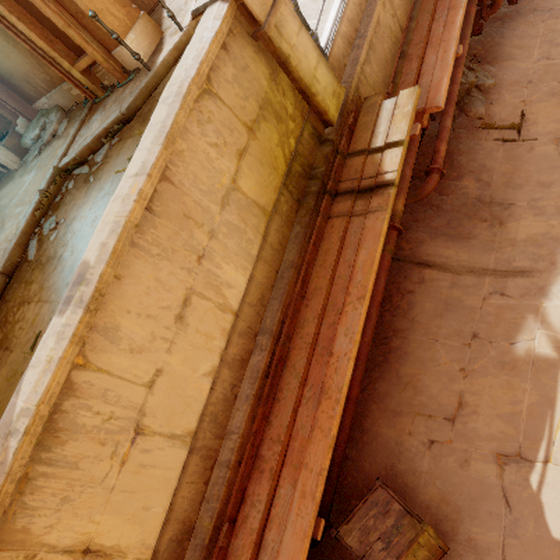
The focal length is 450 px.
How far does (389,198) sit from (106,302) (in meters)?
2.48

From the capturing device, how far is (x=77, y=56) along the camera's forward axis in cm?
797

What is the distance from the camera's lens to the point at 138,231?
10.1 feet

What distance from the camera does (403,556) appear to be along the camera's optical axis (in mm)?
2994

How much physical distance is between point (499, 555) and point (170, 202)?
11.9 ft

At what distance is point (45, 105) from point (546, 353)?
9.76 meters

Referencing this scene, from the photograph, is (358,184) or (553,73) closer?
(358,184)

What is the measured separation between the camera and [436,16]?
5.69 meters

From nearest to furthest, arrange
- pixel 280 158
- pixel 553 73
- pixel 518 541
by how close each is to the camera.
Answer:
pixel 518 541 → pixel 280 158 → pixel 553 73

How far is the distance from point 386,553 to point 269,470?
1.06m

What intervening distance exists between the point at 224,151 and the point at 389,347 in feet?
8.44

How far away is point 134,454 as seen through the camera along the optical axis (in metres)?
2.96

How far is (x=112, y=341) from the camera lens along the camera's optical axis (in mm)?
2896

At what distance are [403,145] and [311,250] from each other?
1.30m

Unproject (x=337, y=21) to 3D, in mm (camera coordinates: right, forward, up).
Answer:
(641, 4901, 2692)

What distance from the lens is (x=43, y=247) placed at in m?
7.19

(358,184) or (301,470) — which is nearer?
(301,470)

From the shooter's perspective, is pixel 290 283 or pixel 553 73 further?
pixel 553 73

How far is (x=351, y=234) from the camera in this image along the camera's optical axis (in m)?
4.08

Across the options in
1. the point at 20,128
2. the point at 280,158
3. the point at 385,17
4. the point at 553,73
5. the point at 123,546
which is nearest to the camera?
the point at 123,546

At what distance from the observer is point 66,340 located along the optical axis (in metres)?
2.67

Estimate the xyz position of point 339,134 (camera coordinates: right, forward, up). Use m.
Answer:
(0.63, 4.64, 1.46)

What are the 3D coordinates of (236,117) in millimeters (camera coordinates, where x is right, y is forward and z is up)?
(-326, 3761, 1283)
